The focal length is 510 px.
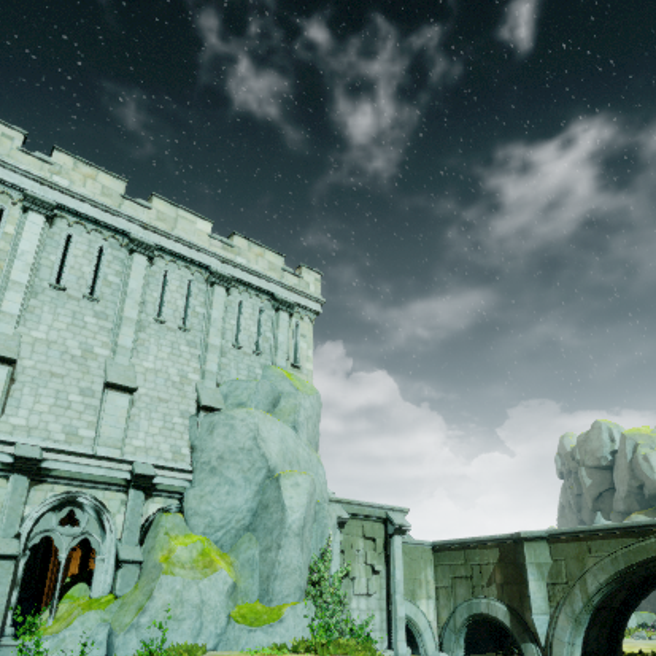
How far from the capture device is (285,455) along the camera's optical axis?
17745 millimetres

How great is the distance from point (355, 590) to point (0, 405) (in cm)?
1380

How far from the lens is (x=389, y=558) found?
20.3 metres

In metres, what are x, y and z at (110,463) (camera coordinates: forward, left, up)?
(15.30, 6.66, -4.21)

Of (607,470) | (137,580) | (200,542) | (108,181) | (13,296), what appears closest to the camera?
(137,580)

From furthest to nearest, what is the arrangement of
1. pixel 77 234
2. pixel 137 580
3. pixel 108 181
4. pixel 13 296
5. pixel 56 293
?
pixel 108 181 → pixel 77 234 → pixel 56 293 → pixel 13 296 → pixel 137 580

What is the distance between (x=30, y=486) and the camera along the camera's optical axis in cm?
1409

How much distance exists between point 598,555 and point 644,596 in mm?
3778

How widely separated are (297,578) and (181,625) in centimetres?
358

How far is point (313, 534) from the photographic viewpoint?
53.8 feet

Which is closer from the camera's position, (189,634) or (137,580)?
(189,634)

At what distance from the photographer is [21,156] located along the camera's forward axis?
1826cm

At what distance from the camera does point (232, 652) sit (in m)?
12.8

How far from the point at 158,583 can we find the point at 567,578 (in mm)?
14413

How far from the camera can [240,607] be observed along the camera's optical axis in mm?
14172

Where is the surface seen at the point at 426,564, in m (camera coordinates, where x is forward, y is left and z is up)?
(22.10, -4.55, -11.00)

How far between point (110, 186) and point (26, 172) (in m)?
2.76

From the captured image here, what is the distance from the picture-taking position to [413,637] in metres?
20.3

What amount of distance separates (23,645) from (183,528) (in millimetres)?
5003

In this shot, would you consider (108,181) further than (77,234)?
Yes

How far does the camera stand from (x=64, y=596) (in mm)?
14810

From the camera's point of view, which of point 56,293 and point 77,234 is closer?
point 56,293

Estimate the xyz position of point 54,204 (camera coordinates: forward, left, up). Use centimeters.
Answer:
(1782, 904, 394)
